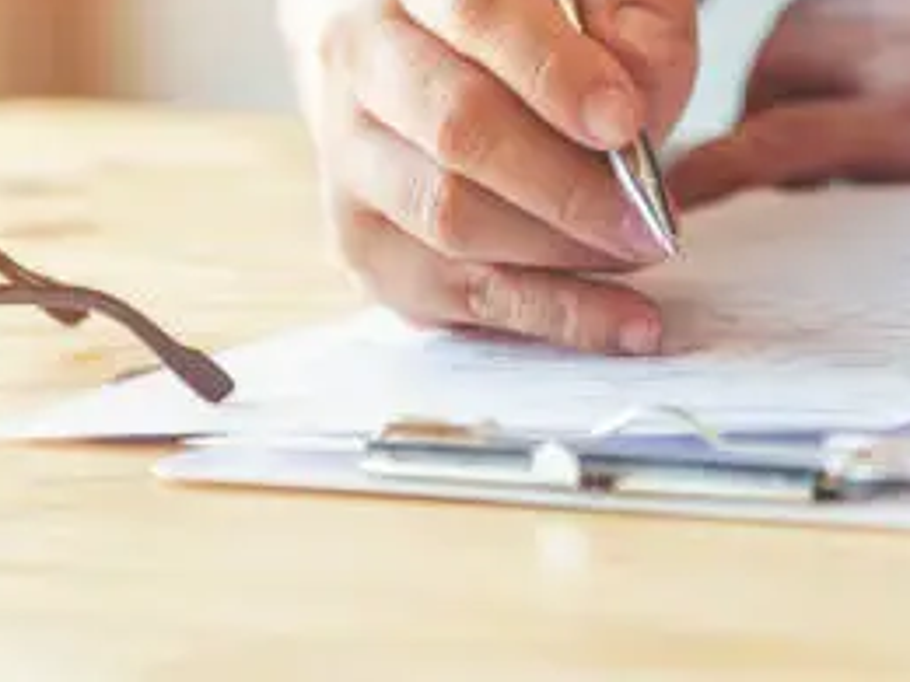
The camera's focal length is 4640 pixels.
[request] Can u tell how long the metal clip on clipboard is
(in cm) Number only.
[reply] 11.7
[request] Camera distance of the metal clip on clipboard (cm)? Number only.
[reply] 102.8
